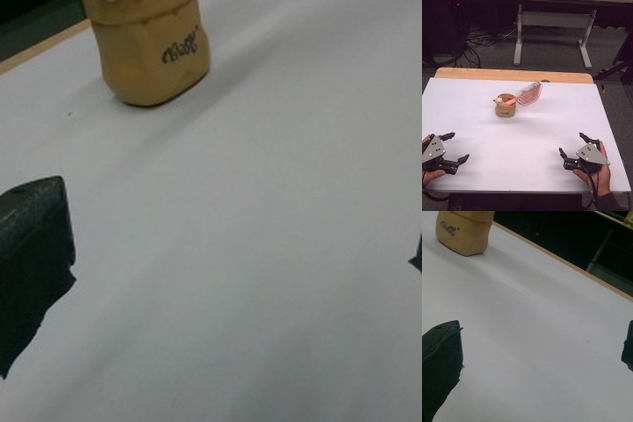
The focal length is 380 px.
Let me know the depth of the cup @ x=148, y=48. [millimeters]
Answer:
252
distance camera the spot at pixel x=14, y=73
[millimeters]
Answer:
388
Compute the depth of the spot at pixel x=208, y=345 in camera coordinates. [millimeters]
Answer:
145
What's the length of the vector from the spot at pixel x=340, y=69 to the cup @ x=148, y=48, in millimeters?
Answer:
137
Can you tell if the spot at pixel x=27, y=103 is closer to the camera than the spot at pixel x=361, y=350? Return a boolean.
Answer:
False
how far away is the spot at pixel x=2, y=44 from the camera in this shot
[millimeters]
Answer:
1522
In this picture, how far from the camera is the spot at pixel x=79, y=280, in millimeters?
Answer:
179
